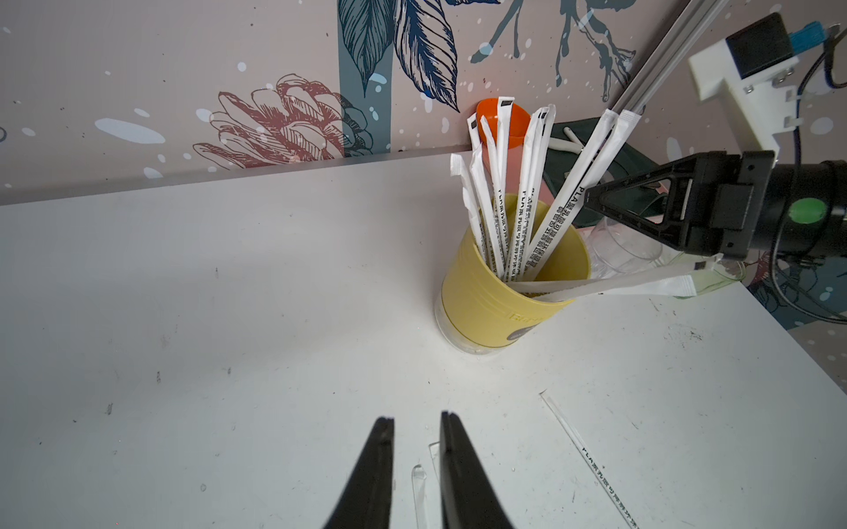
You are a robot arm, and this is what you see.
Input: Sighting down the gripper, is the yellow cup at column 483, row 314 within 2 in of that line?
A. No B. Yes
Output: A
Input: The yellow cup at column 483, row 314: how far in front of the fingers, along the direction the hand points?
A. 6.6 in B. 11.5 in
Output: A
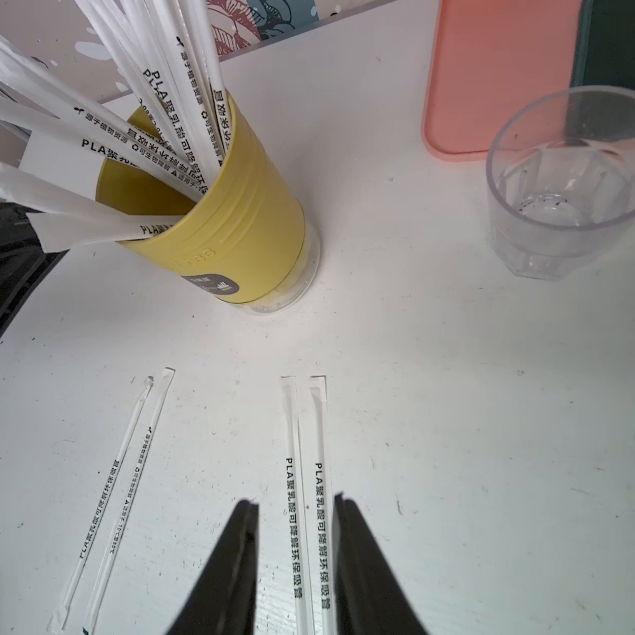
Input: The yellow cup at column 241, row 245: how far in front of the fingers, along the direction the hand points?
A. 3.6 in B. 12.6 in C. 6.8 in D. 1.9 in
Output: C
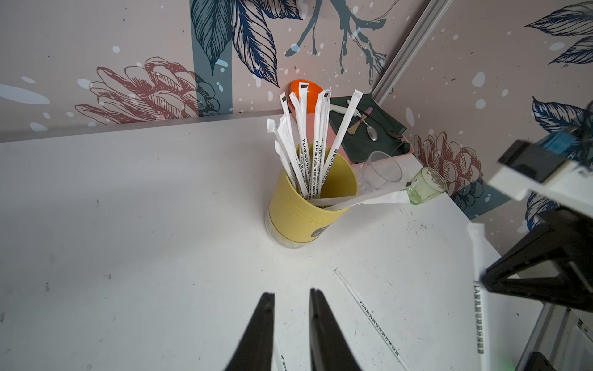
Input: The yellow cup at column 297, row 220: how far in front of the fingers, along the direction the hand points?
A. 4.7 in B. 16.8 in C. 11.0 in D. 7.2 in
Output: D
